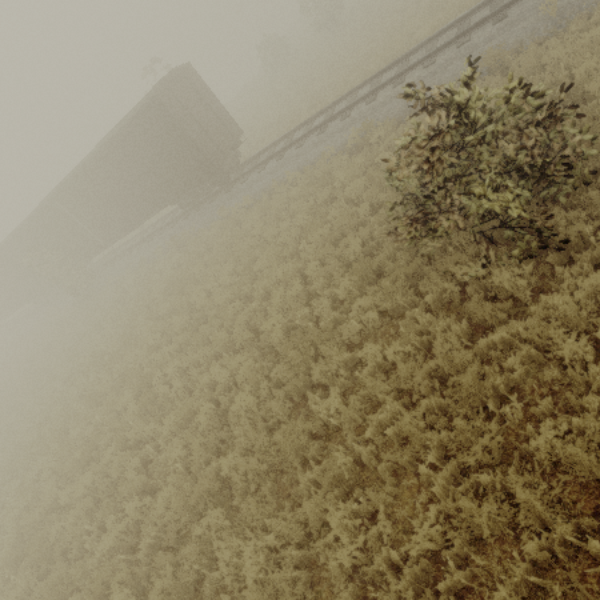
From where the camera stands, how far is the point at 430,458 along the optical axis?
18.3ft

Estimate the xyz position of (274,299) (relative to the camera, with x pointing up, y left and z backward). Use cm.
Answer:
(1, 65, -1018)

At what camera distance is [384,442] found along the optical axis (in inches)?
253

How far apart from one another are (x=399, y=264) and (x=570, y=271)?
2.90 metres

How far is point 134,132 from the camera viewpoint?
17410 millimetres

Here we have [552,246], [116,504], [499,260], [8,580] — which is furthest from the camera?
[8,580]

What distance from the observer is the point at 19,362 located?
83.1ft

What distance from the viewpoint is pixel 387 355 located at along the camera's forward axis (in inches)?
291

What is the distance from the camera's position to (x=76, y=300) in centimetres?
2596

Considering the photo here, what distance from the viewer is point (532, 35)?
1158 centimetres

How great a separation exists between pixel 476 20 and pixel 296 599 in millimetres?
16250

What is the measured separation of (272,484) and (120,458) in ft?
14.9

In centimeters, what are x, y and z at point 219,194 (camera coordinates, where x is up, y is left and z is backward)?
(499, 387, -2003)

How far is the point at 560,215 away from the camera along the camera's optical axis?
6.89 meters

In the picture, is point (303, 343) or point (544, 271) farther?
point (303, 343)

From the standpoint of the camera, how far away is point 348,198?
1231cm

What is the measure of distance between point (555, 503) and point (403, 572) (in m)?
1.78

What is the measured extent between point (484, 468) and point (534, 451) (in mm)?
709

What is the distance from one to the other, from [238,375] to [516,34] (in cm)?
1155

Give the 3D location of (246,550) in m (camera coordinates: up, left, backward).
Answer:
(-3.46, 0.76, -5.77)

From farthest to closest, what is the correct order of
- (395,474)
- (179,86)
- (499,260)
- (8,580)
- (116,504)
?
(179,86) > (8,580) > (116,504) > (499,260) > (395,474)

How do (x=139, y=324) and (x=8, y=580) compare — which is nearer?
(x=8, y=580)

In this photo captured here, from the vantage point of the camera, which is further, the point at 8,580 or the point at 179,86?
the point at 179,86
